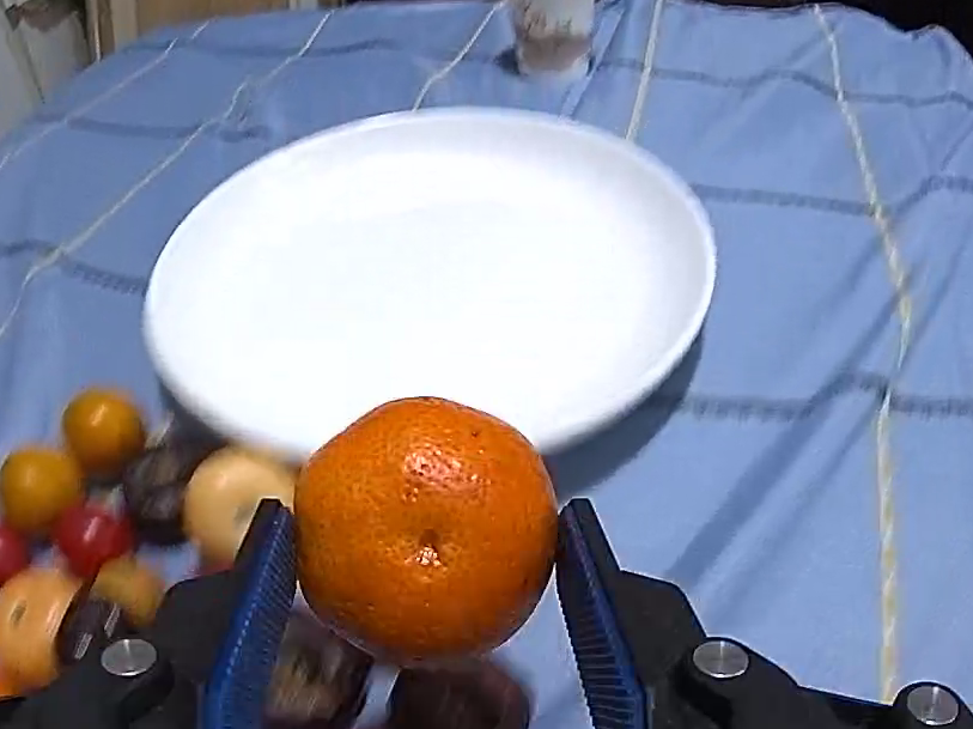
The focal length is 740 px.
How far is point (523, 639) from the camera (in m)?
0.223
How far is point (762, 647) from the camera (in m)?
0.207
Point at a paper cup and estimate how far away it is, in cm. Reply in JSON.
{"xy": [548, 13], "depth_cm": 48.2}
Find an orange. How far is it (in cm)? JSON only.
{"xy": [424, 528], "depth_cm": 11.0}
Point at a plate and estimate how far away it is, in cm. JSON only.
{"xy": [430, 271], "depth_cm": 35.8}
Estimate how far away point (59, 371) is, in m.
0.343
